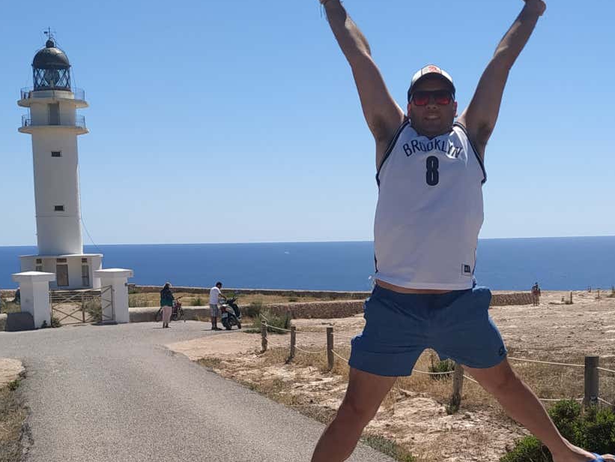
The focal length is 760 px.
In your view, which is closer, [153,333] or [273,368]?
[273,368]

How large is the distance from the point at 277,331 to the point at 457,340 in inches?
802

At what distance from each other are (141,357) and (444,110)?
1454cm

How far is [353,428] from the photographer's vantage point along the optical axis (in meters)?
2.96

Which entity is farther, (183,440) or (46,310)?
(46,310)

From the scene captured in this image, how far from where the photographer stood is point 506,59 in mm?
3178

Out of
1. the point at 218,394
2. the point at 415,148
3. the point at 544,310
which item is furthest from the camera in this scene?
the point at 544,310

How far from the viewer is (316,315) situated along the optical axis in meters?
34.3

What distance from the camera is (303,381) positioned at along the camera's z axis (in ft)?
43.6

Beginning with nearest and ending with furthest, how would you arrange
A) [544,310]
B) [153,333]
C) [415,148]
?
1. [415,148]
2. [153,333]
3. [544,310]

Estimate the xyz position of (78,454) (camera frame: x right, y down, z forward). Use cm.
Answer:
(-228, 223, 766)

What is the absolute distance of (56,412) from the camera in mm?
10200

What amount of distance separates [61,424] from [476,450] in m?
4.98

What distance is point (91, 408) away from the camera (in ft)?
34.1

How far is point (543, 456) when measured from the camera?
22.4 ft

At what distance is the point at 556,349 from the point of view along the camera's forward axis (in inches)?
706

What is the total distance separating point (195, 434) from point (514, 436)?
144 inches

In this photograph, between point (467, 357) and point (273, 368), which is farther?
point (273, 368)

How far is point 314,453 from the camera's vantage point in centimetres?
306

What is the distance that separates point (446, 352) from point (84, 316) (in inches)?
1029

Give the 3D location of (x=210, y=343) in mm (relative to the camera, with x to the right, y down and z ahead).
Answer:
(-2563, 2981, 20194)

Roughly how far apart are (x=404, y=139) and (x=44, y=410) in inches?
351

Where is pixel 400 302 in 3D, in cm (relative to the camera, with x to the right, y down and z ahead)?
(35, 27, 286)
